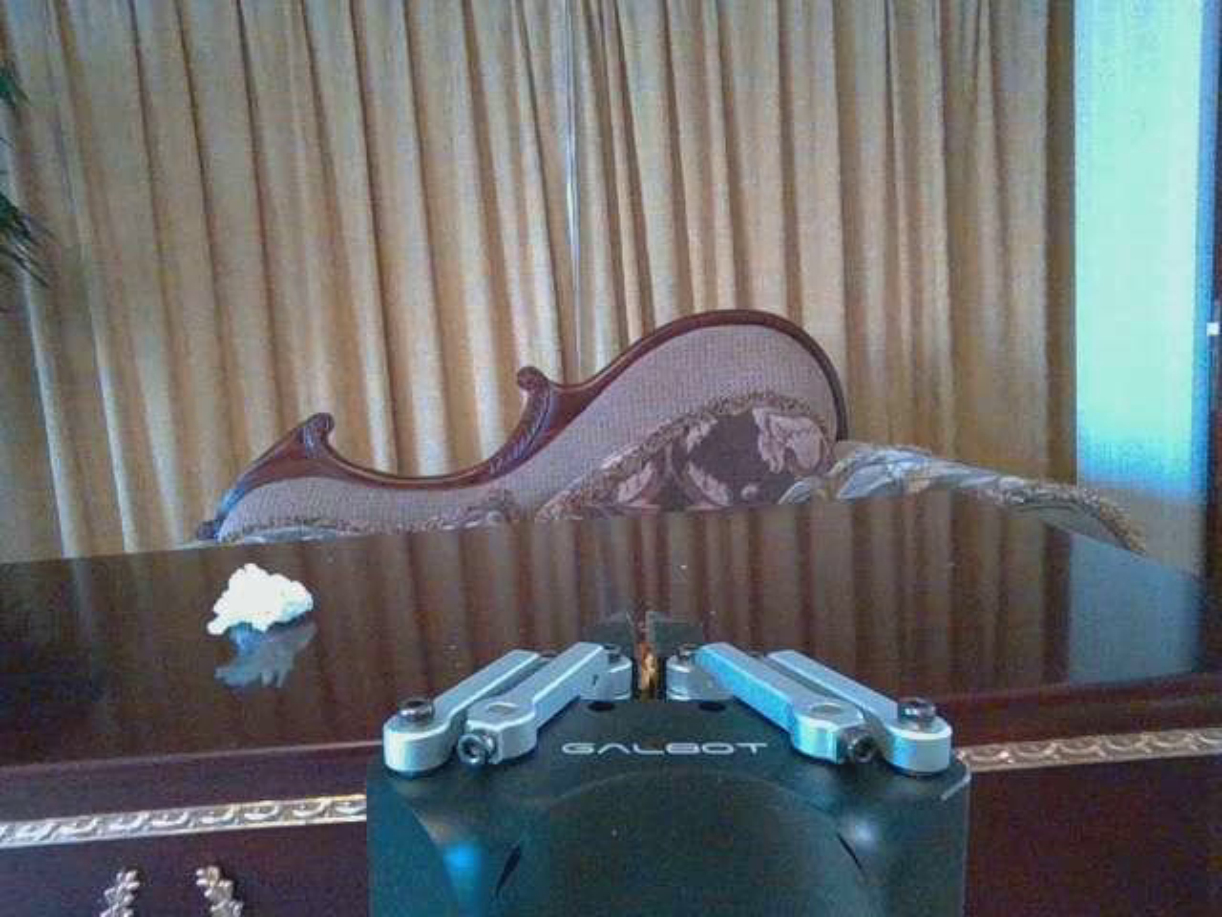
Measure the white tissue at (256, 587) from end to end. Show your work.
True span: about 4.4 cm
Endpoints: (255, 563), (260, 628)
Apparent span = sqrt((260 - 255)^2 + (628 - 563)^2) = 65 px
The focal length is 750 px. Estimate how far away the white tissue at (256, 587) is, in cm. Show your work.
Depth = focal length * true span / apparent span = 750 * 4.4 / 65 = 50.8 cm
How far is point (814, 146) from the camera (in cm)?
239.9
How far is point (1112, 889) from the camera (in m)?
0.360
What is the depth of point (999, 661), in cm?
37.6
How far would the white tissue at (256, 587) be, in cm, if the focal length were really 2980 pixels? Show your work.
Depth = focal length * true span / apparent span = 2980 * 4.4 / 65 = 201.7 cm
